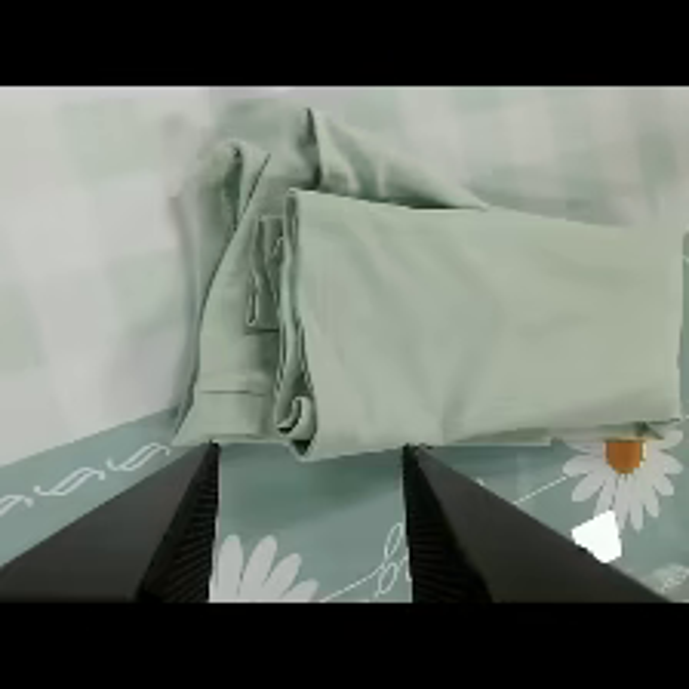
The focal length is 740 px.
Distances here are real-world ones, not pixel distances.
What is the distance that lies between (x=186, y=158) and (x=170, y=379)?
4.44 inches

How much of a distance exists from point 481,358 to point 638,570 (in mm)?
217

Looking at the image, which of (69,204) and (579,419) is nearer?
(69,204)

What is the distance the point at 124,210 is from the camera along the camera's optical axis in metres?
0.361

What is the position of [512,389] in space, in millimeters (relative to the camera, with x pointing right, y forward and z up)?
(117, 451, -20)

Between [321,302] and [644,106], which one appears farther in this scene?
[644,106]

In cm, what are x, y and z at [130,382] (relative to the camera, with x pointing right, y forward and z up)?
(-9.3, 36.3, -1.3)

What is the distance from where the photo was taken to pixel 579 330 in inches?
18.67

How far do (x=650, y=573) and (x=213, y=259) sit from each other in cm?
38.7

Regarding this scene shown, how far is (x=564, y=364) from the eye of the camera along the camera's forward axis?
0.469m

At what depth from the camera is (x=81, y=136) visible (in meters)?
0.352

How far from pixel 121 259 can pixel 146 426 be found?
0.083 meters

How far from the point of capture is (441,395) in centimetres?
43.1

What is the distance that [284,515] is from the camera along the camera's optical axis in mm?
402

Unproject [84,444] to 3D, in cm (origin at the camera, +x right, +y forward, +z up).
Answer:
(-11.3, 35.4, -4.2)

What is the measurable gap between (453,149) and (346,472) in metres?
0.206

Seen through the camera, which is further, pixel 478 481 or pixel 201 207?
pixel 478 481

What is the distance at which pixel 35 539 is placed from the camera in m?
0.344

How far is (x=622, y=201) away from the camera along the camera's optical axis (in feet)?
1.693

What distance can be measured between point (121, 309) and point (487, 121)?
0.846 ft

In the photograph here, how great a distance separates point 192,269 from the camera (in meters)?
0.377
